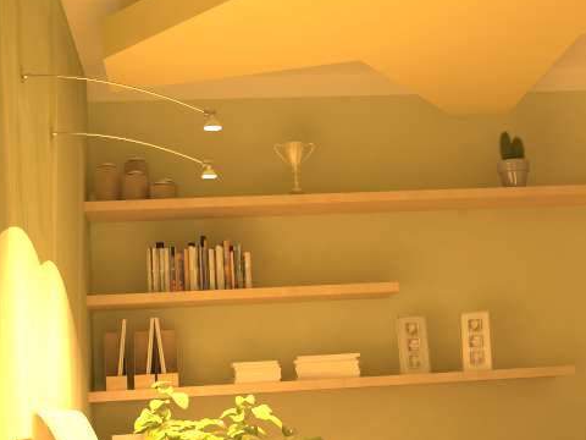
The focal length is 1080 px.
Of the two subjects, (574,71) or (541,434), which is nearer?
(541,434)

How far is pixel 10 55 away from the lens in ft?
9.10

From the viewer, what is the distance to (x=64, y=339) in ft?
12.1

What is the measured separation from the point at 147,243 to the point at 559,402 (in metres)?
2.03

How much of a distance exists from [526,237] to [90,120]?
210 centimetres

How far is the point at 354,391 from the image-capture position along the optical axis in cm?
488

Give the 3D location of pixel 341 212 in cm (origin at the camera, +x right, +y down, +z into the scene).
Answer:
(22, -4, 496)

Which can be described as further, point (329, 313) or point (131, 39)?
point (329, 313)

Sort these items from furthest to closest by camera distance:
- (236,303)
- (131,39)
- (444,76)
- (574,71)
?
1. (574,71)
2. (236,303)
3. (444,76)
4. (131,39)

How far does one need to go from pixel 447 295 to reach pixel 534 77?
3.64ft

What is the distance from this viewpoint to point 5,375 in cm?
250

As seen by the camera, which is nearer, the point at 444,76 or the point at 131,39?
the point at 131,39

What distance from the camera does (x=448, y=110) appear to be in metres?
4.91

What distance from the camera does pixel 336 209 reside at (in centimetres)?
489

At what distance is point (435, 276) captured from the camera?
5001 mm

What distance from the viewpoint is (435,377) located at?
462 cm

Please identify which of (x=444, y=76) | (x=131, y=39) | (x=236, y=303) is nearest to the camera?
(x=131, y=39)

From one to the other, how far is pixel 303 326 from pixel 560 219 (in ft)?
4.37

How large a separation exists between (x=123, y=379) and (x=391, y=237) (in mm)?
1388

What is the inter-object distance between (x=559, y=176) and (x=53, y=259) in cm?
265

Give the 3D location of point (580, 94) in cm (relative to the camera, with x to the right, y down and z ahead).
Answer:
(139, -61, 522)

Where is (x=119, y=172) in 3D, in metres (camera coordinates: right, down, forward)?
(-0.76, -0.20, 4.74)

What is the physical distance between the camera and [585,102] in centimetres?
522
